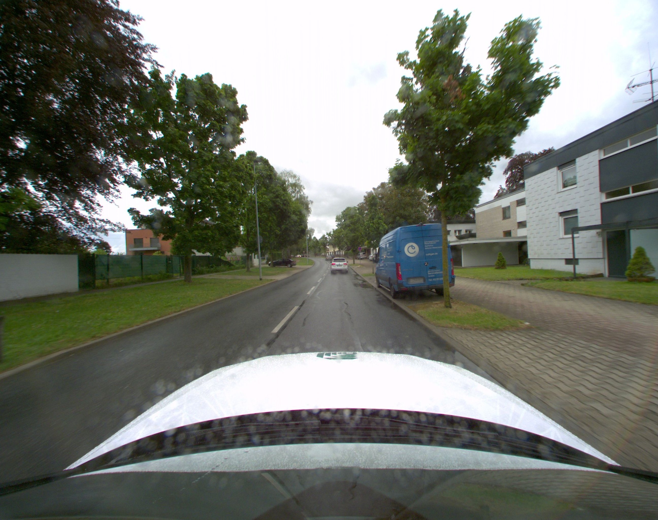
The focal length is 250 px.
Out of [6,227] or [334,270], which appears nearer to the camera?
[6,227]

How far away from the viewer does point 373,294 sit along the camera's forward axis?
429 inches

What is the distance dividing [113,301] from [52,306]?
165 centimetres

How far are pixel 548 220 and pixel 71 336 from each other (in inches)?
866

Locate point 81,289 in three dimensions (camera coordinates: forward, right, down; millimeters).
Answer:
(13045, -13352, 1626)

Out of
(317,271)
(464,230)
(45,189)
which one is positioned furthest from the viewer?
(464,230)

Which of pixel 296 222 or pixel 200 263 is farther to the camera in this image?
pixel 296 222

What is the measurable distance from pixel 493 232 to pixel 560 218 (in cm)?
1434

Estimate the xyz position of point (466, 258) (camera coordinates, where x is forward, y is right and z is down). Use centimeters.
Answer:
(2441, 1319, 2)

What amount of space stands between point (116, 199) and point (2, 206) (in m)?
8.20

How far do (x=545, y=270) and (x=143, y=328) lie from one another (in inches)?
772

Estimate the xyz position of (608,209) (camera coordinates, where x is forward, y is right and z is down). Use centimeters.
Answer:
(1220, 1360, -239)

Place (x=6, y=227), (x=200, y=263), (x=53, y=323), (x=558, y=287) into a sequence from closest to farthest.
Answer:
1. (x=53, y=323)
2. (x=6, y=227)
3. (x=558, y=287)
4. (x=200, y=263)

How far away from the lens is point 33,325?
5.68 metres

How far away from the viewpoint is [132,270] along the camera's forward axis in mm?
16239

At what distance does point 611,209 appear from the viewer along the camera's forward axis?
12028mm

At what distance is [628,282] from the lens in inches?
339

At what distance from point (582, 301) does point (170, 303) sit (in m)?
12.5

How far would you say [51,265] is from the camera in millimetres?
11638

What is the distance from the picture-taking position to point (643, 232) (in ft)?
33.8

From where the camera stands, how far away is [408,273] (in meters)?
8.31

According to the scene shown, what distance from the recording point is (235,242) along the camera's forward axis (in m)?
16.6

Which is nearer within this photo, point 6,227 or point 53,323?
point 53,323
